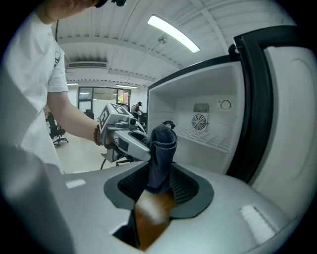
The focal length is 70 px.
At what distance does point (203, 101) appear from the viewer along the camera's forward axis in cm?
34.3

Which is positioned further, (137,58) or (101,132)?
(137,58)

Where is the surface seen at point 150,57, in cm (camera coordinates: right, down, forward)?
(-29.3, -227.6, 199.3)

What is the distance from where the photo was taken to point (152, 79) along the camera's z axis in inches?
144.32

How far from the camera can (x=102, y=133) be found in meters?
0.162

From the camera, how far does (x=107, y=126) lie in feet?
0.500

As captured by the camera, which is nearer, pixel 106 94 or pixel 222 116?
pixel 222 116

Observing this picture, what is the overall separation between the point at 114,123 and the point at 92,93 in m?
5.104

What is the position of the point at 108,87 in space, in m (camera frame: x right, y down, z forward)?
(-2.991, -2.241, 3.627)

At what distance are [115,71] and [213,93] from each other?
397.1 centimetres

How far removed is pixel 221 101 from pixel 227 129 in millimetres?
128

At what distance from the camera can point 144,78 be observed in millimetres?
3436

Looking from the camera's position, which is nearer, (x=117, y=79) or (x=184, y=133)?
(x=184, y=133)

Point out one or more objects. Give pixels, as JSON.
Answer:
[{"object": "cloth", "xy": [161, 153]}]

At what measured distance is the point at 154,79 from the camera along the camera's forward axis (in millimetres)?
3704

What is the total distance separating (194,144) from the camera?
15.94 inches

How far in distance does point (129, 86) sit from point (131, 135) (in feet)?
16.027

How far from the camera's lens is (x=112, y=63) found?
2.080 m
